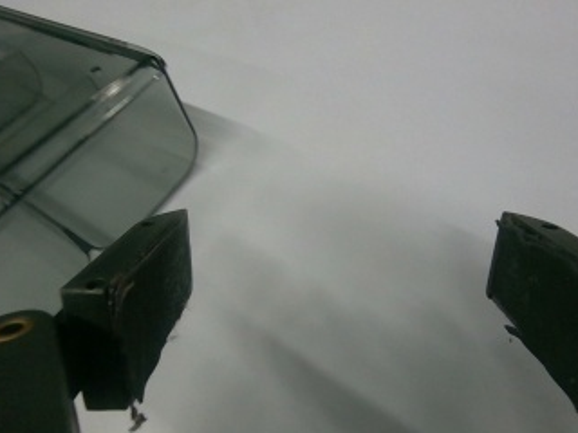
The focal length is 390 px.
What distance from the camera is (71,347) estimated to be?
0.07 m

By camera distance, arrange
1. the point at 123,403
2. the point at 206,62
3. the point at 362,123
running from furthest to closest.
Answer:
the point at 206,62 > the point at 362,123 > the point at 123,403

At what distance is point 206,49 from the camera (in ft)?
0.73

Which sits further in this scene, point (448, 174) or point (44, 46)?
point (44, 46)

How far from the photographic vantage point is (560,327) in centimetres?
7.1

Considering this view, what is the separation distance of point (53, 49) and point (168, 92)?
3.12 inches

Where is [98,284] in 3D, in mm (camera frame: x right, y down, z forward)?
(-31, 11, 66)

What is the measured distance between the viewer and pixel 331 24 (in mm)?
217

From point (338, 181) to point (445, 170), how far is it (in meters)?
0.04

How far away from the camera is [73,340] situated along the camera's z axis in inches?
2.58

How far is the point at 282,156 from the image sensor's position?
0.544 ft

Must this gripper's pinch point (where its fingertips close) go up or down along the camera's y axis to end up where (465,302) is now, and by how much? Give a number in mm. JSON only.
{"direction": "down", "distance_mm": 20}

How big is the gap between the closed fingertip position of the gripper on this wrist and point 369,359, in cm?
3.7

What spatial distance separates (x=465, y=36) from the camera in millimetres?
191

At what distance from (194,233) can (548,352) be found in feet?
0.39

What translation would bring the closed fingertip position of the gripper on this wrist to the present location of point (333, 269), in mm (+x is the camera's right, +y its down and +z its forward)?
(3, 11, 20)

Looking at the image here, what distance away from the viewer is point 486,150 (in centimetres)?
14.9

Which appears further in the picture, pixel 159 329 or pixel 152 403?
pixel 152 403

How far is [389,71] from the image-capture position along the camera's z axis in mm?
185

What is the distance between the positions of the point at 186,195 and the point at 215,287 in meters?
0.04

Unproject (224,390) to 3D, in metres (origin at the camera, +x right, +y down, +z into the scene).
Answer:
(-0.019, 0.051, 0.116)

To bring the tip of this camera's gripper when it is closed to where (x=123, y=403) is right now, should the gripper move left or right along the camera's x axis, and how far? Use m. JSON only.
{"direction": "left", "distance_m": 0.041}

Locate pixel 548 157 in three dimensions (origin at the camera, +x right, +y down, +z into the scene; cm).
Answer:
(9.6, -2.2, 14.2)

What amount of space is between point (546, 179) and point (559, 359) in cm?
8.7

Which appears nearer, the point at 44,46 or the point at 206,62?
the point at 44,46

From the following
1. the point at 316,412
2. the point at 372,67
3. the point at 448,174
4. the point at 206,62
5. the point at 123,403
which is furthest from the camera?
the point at 206,62

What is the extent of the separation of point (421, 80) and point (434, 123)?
0.03 m
